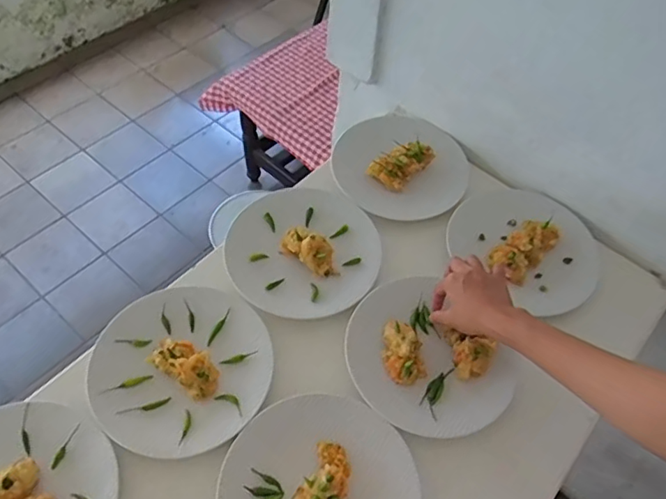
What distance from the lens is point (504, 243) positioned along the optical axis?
748 millimetres

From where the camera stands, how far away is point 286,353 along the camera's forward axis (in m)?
0.662

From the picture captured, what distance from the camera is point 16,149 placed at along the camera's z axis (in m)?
1.802

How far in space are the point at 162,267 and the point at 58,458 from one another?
104.2 cm

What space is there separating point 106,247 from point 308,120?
2.369ft

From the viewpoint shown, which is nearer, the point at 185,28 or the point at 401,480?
the point at 401,480

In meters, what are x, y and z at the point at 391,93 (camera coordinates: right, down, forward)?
(0.095, -0.255, 0.895)

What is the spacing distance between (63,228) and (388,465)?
139.7cm

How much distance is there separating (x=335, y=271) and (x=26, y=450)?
396 mm

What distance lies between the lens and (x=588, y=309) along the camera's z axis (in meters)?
0.727

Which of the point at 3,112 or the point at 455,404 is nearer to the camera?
the point at 455,404

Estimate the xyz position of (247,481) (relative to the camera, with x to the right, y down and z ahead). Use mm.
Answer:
(-87, 238, 565)

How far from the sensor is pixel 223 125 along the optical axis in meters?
1.928

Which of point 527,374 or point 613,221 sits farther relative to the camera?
point 613,221

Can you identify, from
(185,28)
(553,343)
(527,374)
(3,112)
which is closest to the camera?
(553,343)

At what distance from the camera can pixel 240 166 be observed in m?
1.815

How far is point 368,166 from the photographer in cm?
80.8

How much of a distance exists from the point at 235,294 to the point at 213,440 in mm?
176

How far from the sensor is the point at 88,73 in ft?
6.698

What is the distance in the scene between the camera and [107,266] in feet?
5.232

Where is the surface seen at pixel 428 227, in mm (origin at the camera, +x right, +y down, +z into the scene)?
(133, -31, 769)

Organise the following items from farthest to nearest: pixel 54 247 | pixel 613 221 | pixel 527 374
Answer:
pixel 54 247 > pixel 613 221 > pixel 527 374

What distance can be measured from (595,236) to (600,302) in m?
0.106
